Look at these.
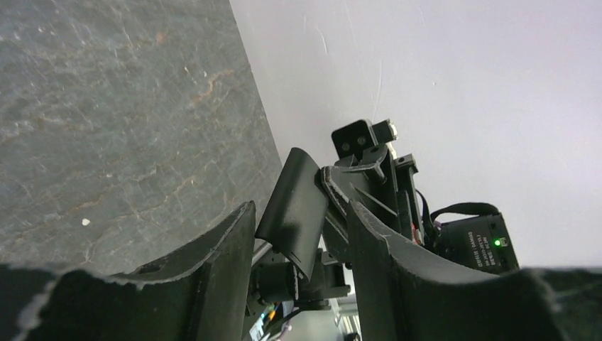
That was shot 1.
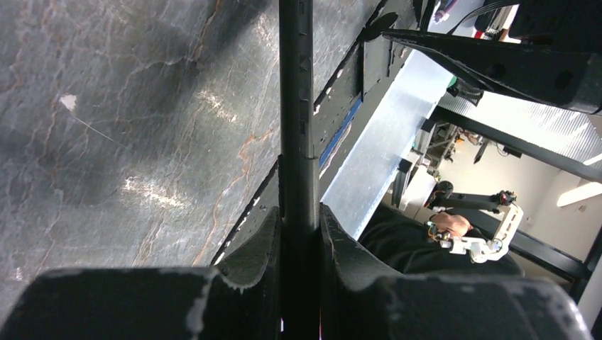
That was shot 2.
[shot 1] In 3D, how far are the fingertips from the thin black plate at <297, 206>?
~0.3 cm
